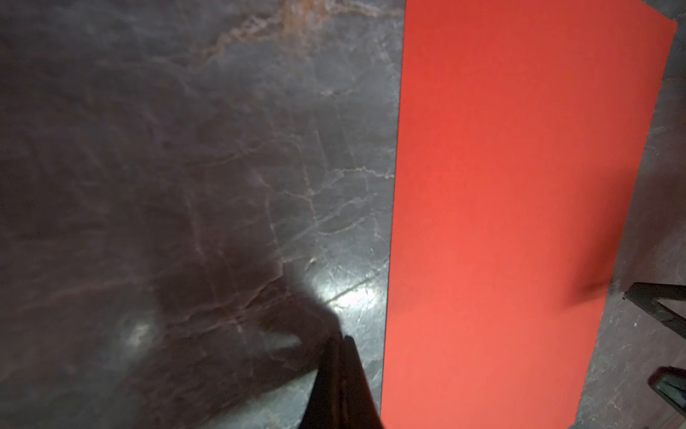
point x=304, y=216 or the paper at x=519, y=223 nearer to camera point x=304, y=216
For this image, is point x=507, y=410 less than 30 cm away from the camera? yes
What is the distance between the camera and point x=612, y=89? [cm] 14.0 cm
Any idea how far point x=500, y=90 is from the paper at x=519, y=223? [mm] 66 mm
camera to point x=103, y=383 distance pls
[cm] 6.8 cm
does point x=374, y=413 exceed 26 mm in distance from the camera yes
